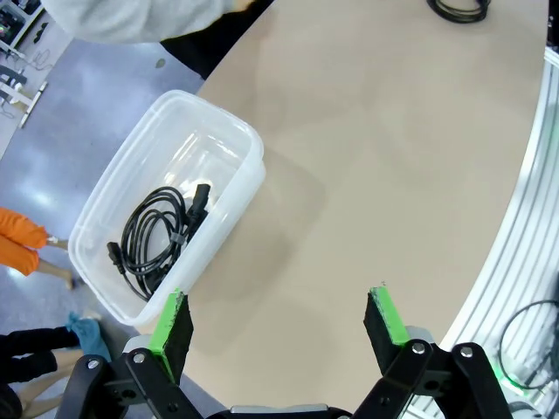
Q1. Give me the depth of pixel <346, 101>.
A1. 20.1 inches, roughly.

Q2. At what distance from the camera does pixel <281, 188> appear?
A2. Maybe 19.8 inches.

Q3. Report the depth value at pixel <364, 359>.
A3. The depth is 16.4 inches.

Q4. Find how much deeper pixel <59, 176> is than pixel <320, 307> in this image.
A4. Around 56.2 inches, I think.

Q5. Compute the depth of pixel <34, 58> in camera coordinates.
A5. It's roughly 99.9 inches from the lens.

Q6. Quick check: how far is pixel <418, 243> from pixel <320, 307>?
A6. I'd say 6.8 inches.

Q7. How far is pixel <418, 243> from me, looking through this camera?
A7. Roughly 17.1 inches.

